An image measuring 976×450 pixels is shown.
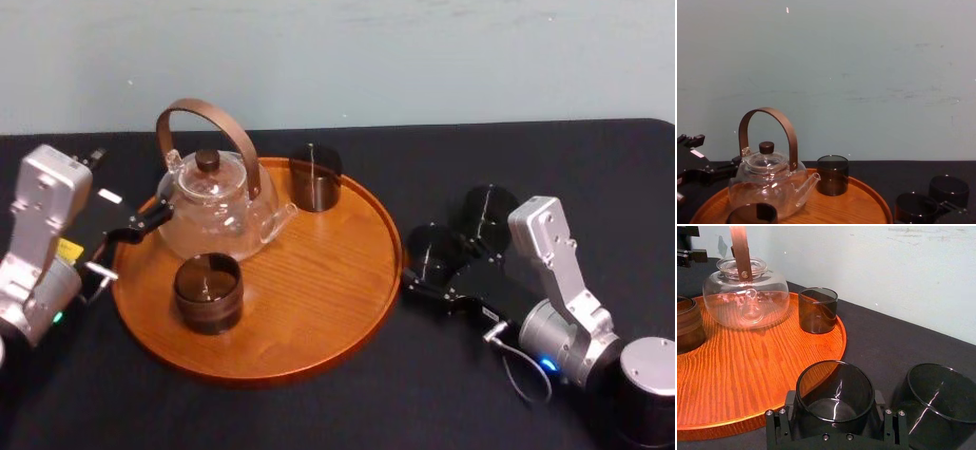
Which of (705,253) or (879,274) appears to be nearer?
(705,253)

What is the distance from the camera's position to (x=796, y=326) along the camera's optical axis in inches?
13.07

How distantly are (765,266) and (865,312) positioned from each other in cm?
22.0

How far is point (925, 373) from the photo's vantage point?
0.18m

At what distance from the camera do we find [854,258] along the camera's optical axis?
40.2 centimetres

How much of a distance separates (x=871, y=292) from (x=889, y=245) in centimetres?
10.0

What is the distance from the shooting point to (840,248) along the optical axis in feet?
1.35

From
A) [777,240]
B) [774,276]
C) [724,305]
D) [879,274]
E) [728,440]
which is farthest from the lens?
[777,240]

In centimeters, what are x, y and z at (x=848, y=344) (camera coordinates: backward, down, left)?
(-30.0, 0.6, -3.5)

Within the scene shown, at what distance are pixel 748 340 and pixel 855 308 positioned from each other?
9.34 inches

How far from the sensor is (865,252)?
1.250 feet

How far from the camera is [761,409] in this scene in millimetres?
190

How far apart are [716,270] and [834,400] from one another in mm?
608

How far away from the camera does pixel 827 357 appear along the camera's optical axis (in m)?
0.27

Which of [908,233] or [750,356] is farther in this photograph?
[908,233]

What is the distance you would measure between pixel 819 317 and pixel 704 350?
17.7cm

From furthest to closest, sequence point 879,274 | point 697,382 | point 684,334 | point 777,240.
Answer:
point 777,240
point 879,274
point 684,334
point 697,382

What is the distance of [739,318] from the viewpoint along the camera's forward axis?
0.28 meters

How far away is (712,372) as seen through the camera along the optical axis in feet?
0.75

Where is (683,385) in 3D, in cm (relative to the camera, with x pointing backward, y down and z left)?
(-20.9, 5.2, 16.5)

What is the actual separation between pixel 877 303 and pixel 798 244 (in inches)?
10.15

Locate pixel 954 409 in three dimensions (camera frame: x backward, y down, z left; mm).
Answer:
(-179, 67, -125)

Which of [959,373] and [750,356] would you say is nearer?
[959,373]
